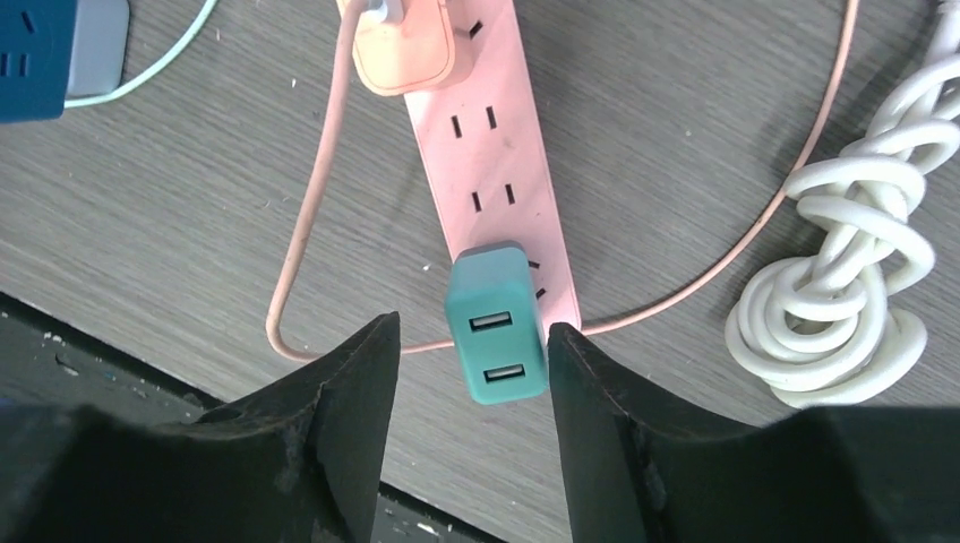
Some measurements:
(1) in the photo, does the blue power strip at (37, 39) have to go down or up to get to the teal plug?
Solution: Down.
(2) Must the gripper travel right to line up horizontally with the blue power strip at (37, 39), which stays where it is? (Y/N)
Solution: N.
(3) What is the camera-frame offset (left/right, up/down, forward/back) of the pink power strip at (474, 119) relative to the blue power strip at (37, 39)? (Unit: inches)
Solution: Right: 5.8 inches, down: 1.0 inches and forward: 0.3 inches.
